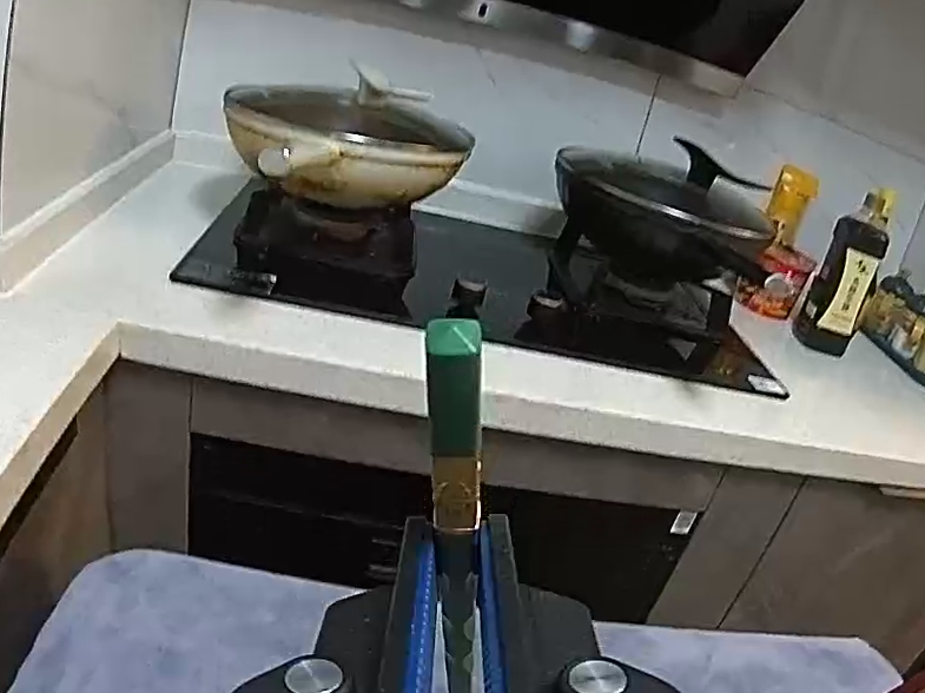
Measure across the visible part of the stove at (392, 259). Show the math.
Actual span ≈ 70.1 cm
Edges: (211, 224), (729, 324)
Span in pixels = √((729 - 211)² + (324 - 224)²) = 528 px
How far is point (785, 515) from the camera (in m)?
0.818
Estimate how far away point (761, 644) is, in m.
0.528
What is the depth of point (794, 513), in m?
0.816
